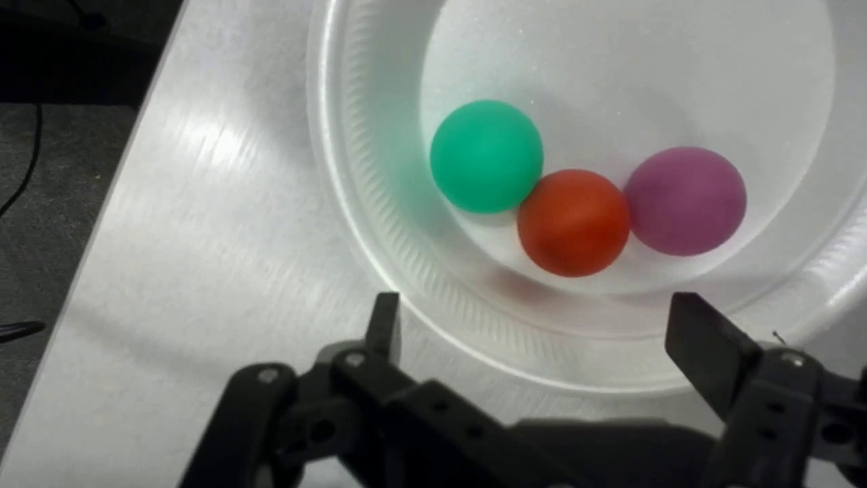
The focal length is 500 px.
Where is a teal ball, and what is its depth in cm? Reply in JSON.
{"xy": [487, 156], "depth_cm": 16.7}
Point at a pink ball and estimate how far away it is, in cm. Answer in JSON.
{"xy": [685, 202], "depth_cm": 16.1}
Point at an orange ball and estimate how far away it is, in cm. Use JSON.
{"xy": [574, 222], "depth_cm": 16.6}
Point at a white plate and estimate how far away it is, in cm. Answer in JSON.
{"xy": [369, 224], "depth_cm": 18.6}
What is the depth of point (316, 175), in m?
0.200
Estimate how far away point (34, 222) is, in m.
0.968
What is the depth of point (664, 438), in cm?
9.2
